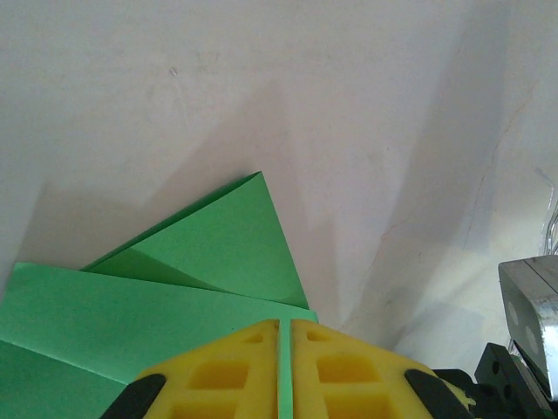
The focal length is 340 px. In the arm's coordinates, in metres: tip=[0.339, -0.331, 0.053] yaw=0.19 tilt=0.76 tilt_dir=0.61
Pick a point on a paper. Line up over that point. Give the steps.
Paper: pixel (175, 298)
Going straight down, the gripper lands at: (226, 301)
Gap right in the image ≈ -0.017 m
Gap up in the image ≈ 0.006 m
Image right, in the arm's axes = (cos(yaw), sin(yaw)) = (cos(0.19), sin(0.19)) = (0.982, 0.189)
Image up, in the arm's axes = (-sin(yaw), cos(yaw)) = (-0.189, 0.982)
Move = gap right × image right + gap up × image up = -0.017 × (0.982, 0.189) + 0.006 × (-0.189, 0.982) = (-0.018, 0.003) m
New position = tip + move = (0.339, -0.331) + (-0.018, 0.003) = (0.321, -0.328) m
Length of the move = √((-0.018)² + 0.003²) = 0.018 m
Already lined up (within 0.02 m)? 0.018 < 0.02, so yes
